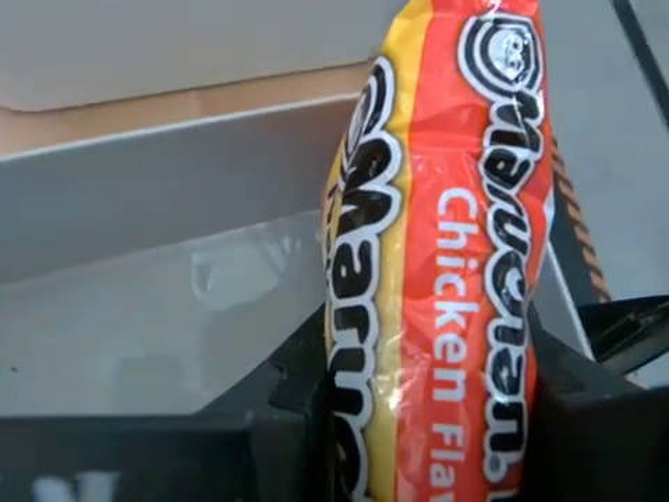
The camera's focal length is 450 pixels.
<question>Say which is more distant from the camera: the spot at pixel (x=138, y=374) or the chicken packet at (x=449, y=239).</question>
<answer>the spot at pixel (x=138, y=374)</answer>
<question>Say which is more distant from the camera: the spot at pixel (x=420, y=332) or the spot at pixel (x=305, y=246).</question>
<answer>the spot at pixel (x=305, y=246)</answer>
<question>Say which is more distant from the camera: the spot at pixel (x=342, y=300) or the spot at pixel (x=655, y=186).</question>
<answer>the spot at pixel (x=655, y=186)</answer>
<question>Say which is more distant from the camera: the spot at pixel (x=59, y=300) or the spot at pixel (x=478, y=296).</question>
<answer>the spot at pixel (x=59, y=300)</answer>
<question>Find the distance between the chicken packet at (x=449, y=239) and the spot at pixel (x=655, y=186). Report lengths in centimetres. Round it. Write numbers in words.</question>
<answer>one hundred thirteen centimetres</answer>
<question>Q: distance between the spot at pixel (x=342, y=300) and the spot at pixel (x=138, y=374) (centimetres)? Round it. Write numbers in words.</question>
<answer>thirteen centimetres</answer>
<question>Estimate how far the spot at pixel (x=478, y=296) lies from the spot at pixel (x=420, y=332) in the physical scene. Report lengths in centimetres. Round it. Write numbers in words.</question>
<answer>one centimetre</answer>
